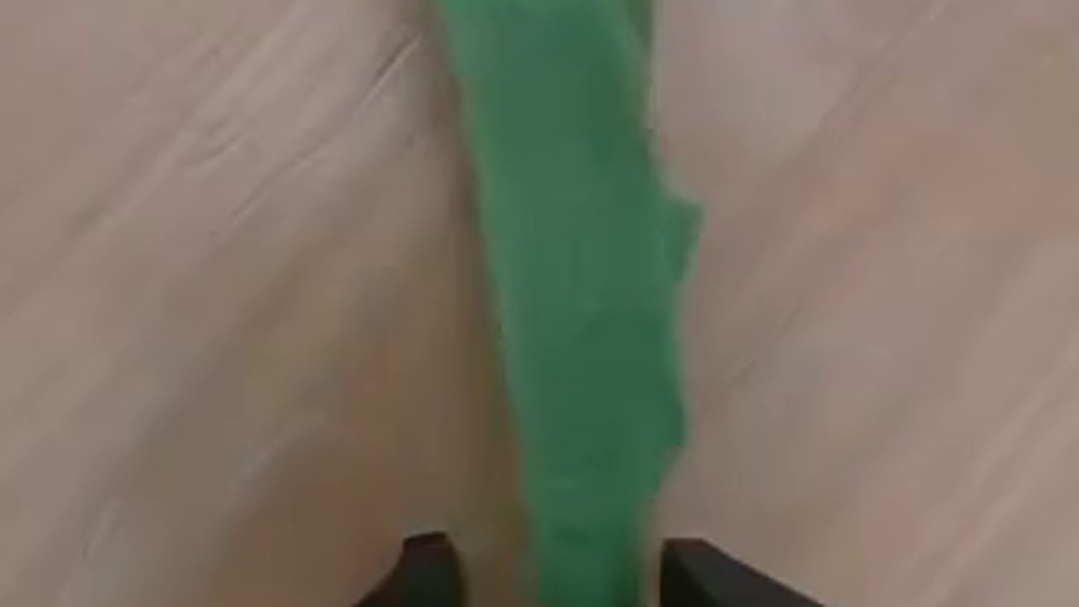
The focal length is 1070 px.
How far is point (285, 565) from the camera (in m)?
0.106
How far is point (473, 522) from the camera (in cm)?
10.8
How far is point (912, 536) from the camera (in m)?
0.117
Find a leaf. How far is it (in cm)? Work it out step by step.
Position in the image: (565, 308)
Edge pixels: (481, 225), (669, 191)
Apparent span = sqrt((669 - 481)^2 + (225 - 191)^2) = 191 px
Real span: about 1.8 cm
Depth = focal length * real span / apparent span = 1070 * 1.8 / 191 = 10.1 cm
